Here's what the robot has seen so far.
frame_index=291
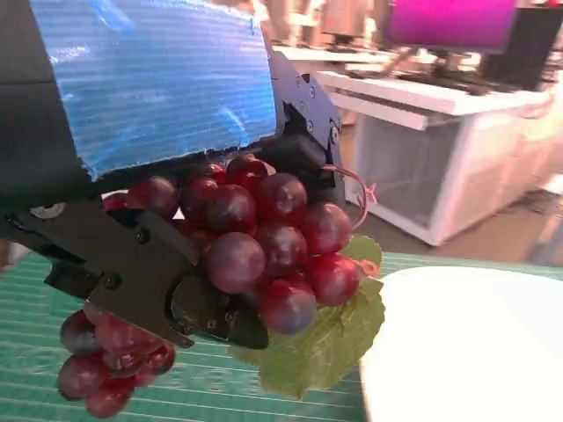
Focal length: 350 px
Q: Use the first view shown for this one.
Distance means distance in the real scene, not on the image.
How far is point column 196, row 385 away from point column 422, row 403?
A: Point column 196, row 385 and point column 422, row 403 are 0.155 metres apart.
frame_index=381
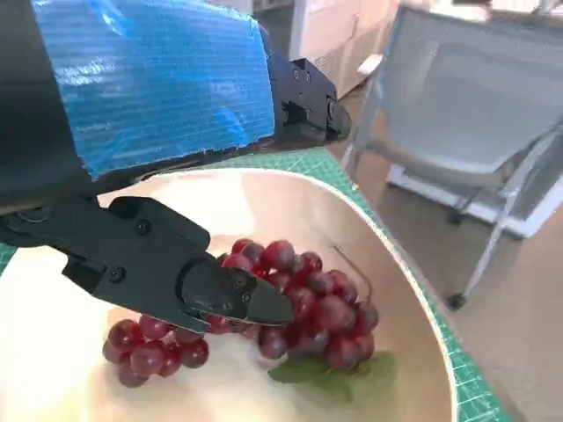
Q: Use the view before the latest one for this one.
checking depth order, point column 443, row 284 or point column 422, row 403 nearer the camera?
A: Out of point column 443, row 284 and point column 422, row 403, closest to the camera is point column 422, row 403.
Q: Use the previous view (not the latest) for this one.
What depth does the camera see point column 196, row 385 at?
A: In camera coordinates, point column 196, row 385 has a depth of 0.234 metres.
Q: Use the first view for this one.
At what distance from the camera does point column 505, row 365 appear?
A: The depth of point column 505, row 365 is 0.268 metres.
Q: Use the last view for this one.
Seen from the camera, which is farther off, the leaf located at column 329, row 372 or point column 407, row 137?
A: Comparing point column 407, row 137 and the leaf located at column 329, row 372, the more distant object is point column 407, row 137.
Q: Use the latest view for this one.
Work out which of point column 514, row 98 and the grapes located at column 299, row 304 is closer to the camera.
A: For point column 514, row 98 versus the grapes located at column 299, row 304, closer to the camera is the grapes located at column 299, row 304.
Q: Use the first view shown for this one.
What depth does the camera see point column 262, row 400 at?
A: Measured from the camera, point column 262, row 400 is 0.228 metres away.
